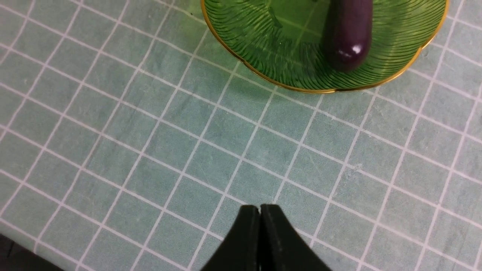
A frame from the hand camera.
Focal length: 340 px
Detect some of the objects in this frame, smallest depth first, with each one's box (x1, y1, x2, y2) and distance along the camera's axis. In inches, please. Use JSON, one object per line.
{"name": "purple eggplant", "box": [325, 0, 373, 72], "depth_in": 12.6}
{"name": "green glass bowl", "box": [201, 0, 449, 93], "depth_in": 14.6}

